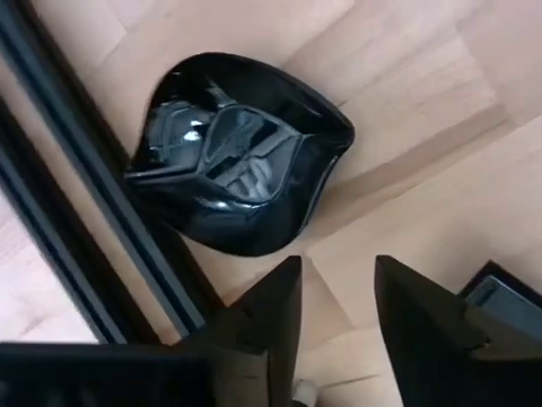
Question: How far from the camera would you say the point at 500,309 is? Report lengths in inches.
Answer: Around 5.5 inches.

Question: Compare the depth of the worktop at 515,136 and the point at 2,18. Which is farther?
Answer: The point at 2,18.

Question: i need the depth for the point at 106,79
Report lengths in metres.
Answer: Around 0.202 metres.

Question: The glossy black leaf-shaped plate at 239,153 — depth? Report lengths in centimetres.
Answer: Around 15.0 centimetres.

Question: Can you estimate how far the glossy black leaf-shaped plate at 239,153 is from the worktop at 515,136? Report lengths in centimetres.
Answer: Around 11.2 centimetres.

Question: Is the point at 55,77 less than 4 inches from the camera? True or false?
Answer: False.

